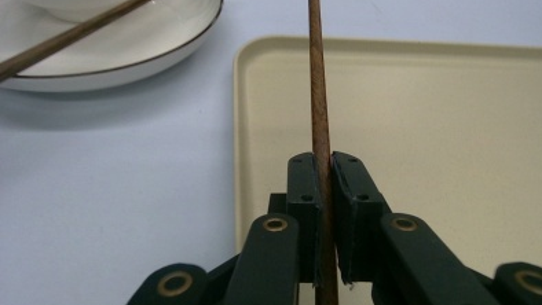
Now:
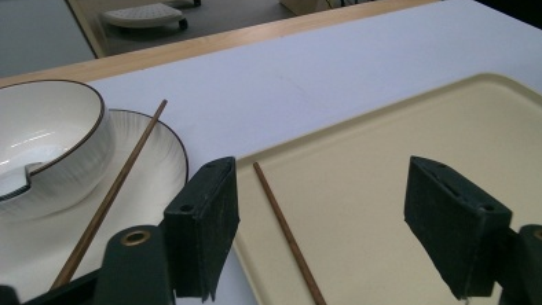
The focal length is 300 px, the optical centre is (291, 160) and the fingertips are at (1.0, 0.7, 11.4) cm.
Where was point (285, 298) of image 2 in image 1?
[268, 181]
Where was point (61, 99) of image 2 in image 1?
out of view
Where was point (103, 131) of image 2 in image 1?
out of view
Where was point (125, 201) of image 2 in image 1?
[145, 34]
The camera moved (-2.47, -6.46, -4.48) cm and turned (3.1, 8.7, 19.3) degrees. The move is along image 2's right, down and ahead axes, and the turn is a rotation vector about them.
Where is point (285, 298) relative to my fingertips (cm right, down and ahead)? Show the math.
Same point in image 1: (268, 181)
Lens distortion: small
Corrected for the turn = (268, 181) rotated by (-3.1, -8.7, -19.3) degrees = (233, 212)
Parallax in y = 212 - 298 = -86 px
Pixels from centre = 212 - 160 = 52 px
Depth = (focal length * move down - pixels from centre * move ahead) / parallax = (300 * (-6.46) - 52 * (-4.48)) / (-86) = (-1938 - (-232.96)) / (-86) = -1705.04 / (-86) = 19.8 cm
Right of the camera = (x - centre x) * depth / focal length = (285 - 291) * 19.8 / 300 = -0.4 cm
Down from the camera = (y - centre y) * depth / focal length = (298 - 160) * 19.8 / 300 = 9.1 cm
Offset = (right, down, depth) - fingertips = (-0.4, 9.1, 19.8) - (1.0, 0.7, 11.4) = (-1.4, 8.4, 8.4) cm
Would closing now pinch that exact spot? no
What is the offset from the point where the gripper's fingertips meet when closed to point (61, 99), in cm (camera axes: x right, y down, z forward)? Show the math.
Same point in image 1: out of view, so can't triangulate
Estimated depth ~ 23.9 cm
Right of the camera ~ -18.6 cm
Down from the camera ~ -5.0 cm
Offset = (right, down, depth) - fingertips = (-18.6, -5.0, 23.9) - (1.0, 0.7, 11.4) = (-19.6, -5.7, 12.5) cm
Would closing now pinch that exact spot? no
